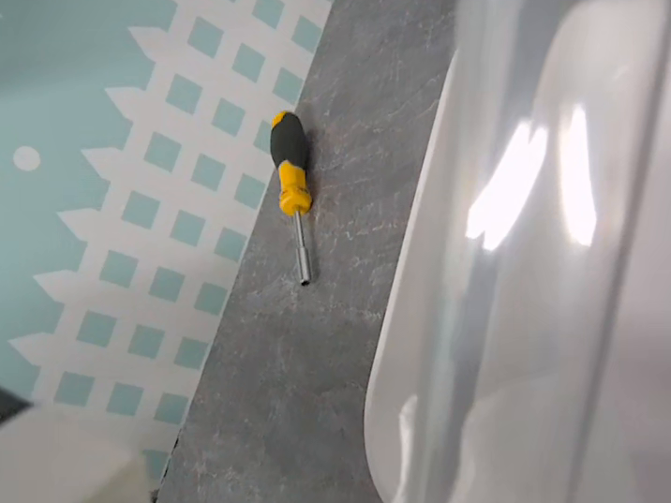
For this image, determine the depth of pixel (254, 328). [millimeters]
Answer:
581 millimeters
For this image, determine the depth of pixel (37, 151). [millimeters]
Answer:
636 millimeters
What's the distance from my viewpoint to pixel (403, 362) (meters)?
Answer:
0.301 meters
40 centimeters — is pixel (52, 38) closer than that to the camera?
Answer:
no
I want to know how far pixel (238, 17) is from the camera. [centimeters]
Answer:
70.6 centimeters
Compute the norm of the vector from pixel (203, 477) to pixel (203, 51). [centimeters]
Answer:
40.0 centimeters
